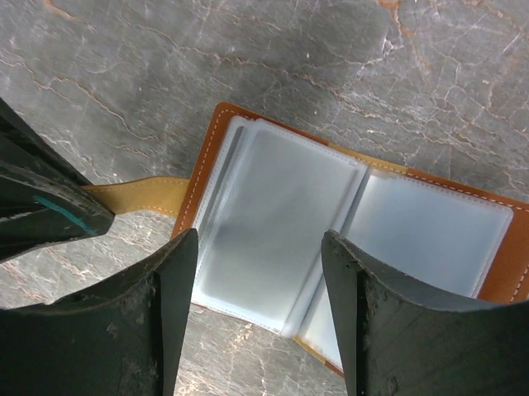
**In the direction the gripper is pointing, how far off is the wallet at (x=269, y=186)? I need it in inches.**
0.8 inches

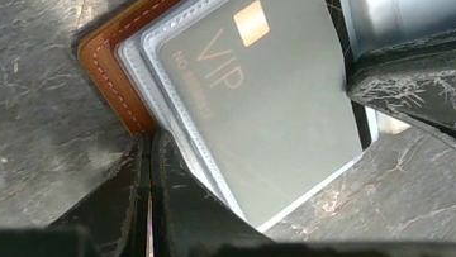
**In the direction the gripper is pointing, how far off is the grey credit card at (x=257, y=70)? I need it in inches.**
0.5 inches

